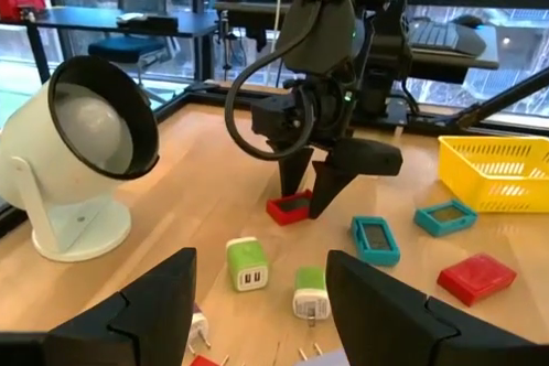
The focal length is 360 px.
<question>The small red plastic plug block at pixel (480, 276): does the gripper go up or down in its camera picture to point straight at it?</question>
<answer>down</answer>
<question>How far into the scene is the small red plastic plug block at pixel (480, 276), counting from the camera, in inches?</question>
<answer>12.8 in</answer>
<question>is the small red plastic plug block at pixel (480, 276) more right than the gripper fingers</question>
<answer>yep</answer>
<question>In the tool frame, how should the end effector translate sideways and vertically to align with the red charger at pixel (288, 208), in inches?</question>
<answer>2.3 in to the right / 3.7 in down</answer>
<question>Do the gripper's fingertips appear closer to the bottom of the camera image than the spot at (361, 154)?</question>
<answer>yep</answer>
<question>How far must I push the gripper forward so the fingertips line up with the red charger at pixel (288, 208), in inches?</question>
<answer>11.4 in</answer>
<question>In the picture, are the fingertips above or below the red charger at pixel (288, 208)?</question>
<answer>below</answer>
